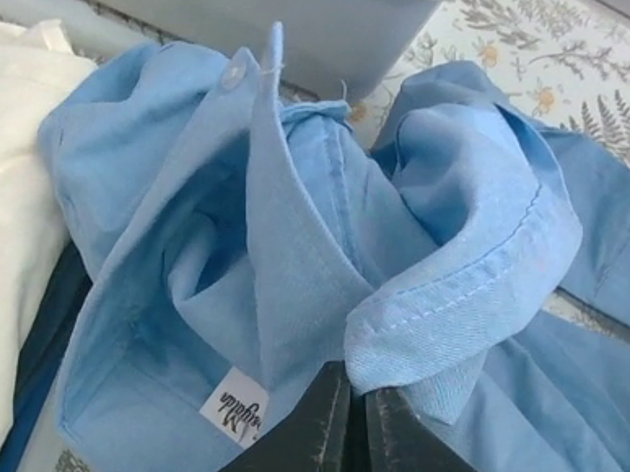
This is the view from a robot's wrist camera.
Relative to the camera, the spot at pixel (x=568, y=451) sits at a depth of 370 mm.
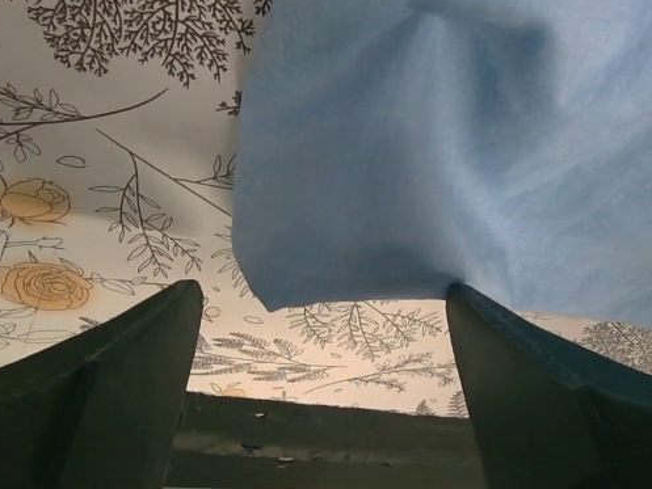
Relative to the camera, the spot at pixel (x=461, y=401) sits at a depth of 283 mm.
